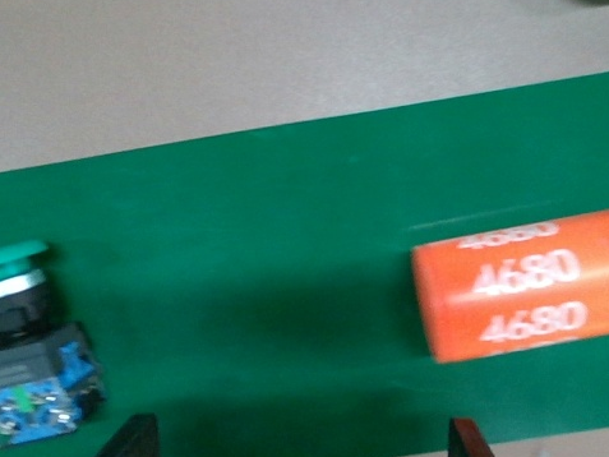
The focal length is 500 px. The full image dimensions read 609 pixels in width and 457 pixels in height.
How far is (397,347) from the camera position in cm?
20.5

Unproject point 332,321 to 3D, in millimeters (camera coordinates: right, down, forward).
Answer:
(12, 39, 206)

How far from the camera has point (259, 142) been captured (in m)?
0.20

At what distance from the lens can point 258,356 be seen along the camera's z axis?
21.1cm

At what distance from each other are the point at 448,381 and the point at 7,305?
180mm

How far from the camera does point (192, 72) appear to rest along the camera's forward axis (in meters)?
0.28

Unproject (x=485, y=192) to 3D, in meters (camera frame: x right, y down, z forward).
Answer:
(0.074, -0.015, 0.197)

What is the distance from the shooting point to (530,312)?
163 mm

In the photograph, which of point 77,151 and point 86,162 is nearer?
point 86,162

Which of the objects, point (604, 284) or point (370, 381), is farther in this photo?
point (370, 381)

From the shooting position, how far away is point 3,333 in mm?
201

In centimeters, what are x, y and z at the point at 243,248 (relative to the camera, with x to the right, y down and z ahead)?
(-2.5, 0.8, 20.8)

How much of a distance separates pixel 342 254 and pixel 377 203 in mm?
25

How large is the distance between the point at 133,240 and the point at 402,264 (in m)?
0.11

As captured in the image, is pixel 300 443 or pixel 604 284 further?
pixel 300 443

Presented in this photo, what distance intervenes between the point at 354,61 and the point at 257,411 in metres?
0.18

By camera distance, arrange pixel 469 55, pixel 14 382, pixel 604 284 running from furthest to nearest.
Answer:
pixel 469 55, pixel 14 382, pixel 604 284

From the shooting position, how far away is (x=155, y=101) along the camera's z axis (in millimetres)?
280

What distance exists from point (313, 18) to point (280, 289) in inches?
5.96

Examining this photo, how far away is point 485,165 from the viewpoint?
19.6cm

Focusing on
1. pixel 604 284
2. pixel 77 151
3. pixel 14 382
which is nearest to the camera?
pixel 604 284

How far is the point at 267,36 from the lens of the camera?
0.27 m

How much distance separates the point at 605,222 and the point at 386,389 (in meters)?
0.11
